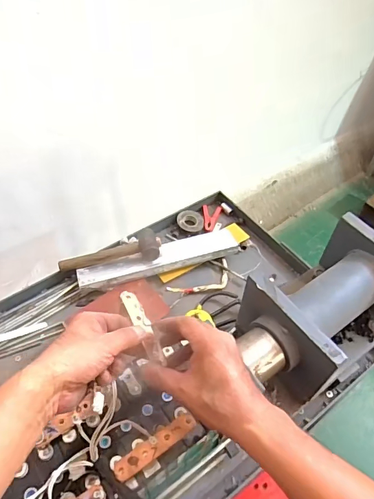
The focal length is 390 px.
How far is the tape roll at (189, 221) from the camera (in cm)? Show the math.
Edge pixels: (176, 221), (203, 221)
Physical size ≈ 7.7 cm
Size in pixels = 203 - 176 = 27 px
Depth = focal length * physical size / size in pixels = 390 * 7.7 / 27 = 111.2 cm
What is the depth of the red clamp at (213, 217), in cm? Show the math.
Edge pixels: (207, 205), (207, 232)
Physical size ≈ 7.6 cm
Size in pixels = 232 - 205 = 27 px
Depth = focal length * physical size / size in pixels = 390 * 7.6 / 27 = 109.8 cm
